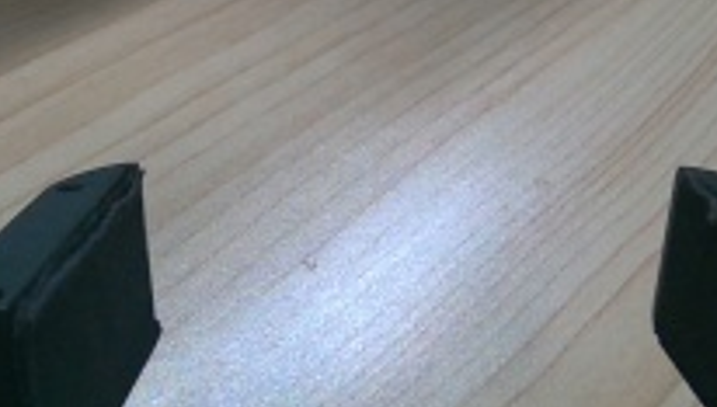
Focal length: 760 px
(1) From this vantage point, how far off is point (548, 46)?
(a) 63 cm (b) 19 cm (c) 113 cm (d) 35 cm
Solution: b
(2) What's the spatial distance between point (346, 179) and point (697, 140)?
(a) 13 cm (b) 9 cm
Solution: b
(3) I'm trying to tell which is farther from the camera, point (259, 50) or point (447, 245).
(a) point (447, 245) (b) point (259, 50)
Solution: b
